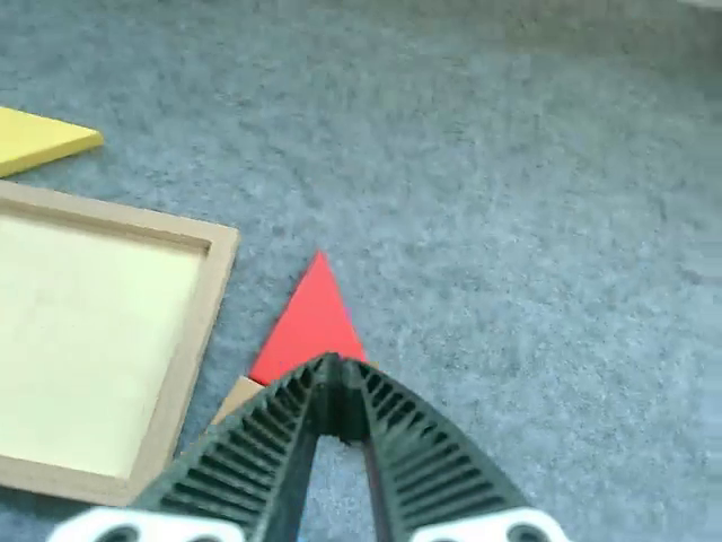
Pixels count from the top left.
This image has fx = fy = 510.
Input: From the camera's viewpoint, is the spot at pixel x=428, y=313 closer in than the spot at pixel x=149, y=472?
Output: no
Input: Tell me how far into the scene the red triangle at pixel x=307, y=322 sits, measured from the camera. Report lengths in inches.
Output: approx. 8.8 in
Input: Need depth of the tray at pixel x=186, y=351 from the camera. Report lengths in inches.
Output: approx. 8.1 in
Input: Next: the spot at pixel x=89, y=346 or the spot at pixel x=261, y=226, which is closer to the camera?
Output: the spot at pixel x=89, y=346
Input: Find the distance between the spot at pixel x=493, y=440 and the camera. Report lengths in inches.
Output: approx. 8.6 in
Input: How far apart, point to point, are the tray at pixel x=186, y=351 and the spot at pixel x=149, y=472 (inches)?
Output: approx. 1.8 in
